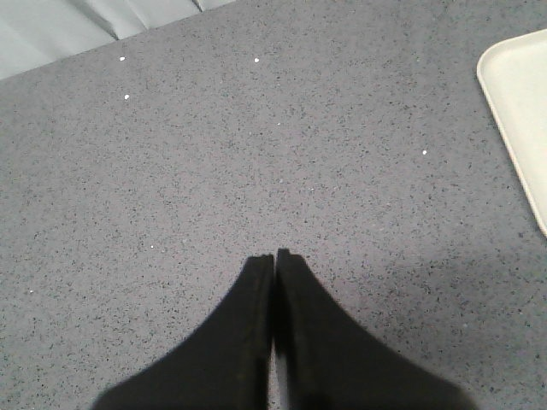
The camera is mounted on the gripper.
### Would you say the surface at column 476, row 35 lies more than 30 centimeters from where the camera is?
yep

### distance from camera to the surface at column 85, row 239?
48.8 centimeters

### which of the surface at column 364, row 175 and the surface at column 52, row 75 does the camera see from farther away
the surface at column 52, row 75

### I need to know: is the surface at column 43, row 91 nearer the camera than the surface at column 420, row 184 is?
nope

### Give the depth of the surface at column 293, row 386 relative to the camera.
7.4 centimeters

